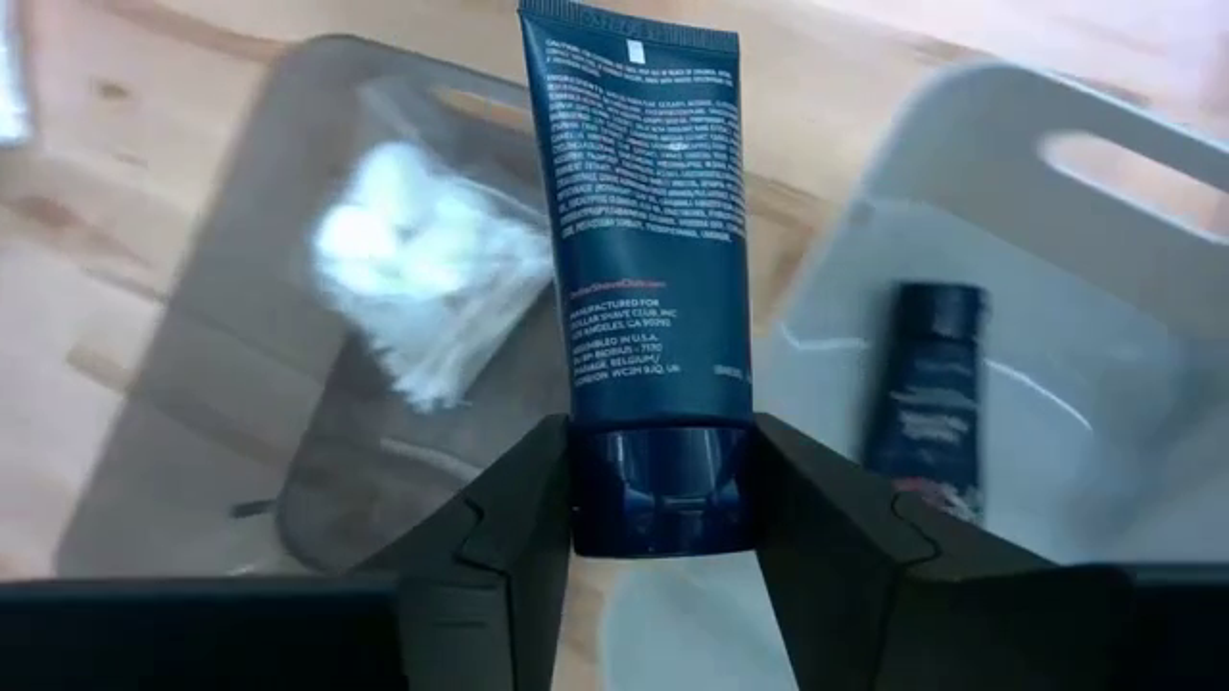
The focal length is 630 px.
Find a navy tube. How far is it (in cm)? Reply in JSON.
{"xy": [638, 229], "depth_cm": 9.6}
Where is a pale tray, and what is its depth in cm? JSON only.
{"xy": [1133, 250], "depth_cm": 19.7}
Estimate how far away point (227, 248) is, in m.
0.28
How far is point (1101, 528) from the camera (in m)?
0.22
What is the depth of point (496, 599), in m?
0.06
